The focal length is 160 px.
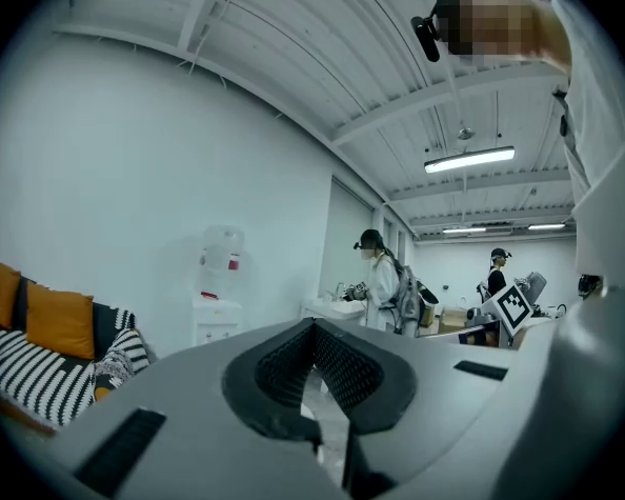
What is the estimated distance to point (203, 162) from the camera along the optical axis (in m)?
1.00

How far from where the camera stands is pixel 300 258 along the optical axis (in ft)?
5.46

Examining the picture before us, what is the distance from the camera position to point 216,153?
1061 millimetres

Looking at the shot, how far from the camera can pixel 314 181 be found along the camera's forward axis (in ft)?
6.01

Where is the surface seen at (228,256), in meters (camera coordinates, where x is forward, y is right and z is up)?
(0.909, -0.512, -0.042)

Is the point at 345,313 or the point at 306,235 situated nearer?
the point at 345,313

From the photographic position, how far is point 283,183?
5.023ft

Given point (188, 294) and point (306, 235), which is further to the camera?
point (306, 235)

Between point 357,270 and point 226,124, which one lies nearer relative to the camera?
point 226,124

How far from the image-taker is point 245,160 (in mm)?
1246

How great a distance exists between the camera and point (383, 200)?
321.9 cm

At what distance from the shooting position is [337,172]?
2.18 meters

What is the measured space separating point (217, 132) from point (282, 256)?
4.225ft

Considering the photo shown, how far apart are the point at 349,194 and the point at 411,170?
1168mm

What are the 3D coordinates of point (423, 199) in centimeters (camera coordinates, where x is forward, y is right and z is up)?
(300.2, 247.9, 110.5)

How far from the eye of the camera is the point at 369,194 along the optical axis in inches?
111.30

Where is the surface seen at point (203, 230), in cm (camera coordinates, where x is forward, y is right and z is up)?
(103.7, -80.7, 14.1)

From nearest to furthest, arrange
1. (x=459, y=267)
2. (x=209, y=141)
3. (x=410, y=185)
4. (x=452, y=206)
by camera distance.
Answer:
(x=209, y=141), (x=410, y=185), (x=452, y=206), (x=459, y=267)

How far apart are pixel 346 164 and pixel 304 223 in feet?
4.67

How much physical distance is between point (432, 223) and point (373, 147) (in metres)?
3.10

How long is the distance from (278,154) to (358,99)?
3.504 feet

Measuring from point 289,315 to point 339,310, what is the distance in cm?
50.3

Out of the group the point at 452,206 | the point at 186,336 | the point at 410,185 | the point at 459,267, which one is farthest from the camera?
the point at 459,267
